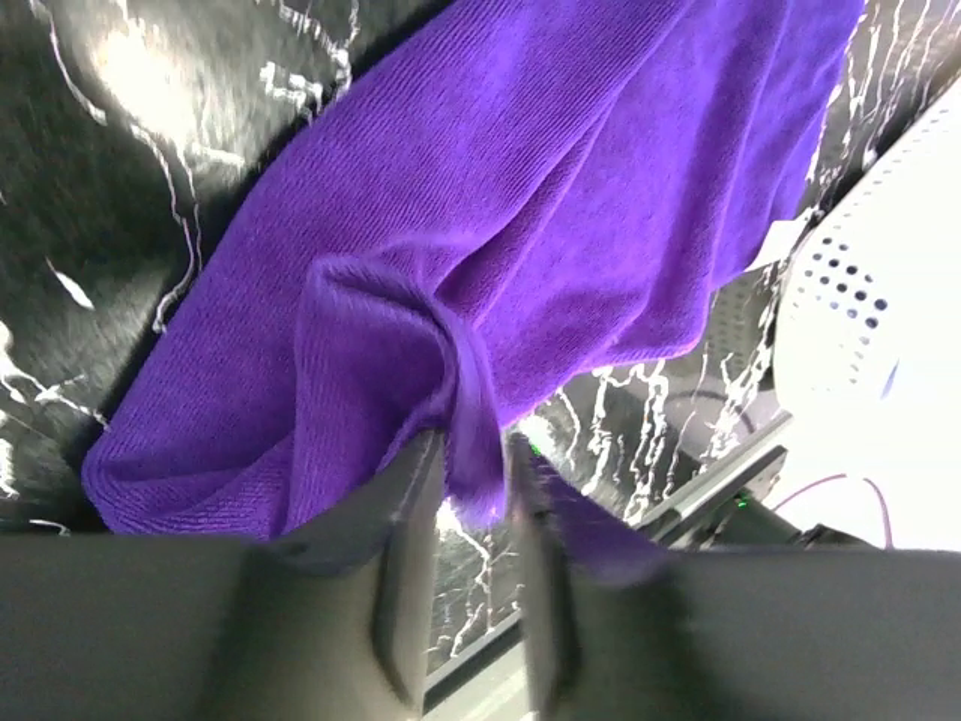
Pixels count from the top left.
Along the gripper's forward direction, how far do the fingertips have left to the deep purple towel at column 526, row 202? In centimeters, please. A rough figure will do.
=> roughly 9 centimeters
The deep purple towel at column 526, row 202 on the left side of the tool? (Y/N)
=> N
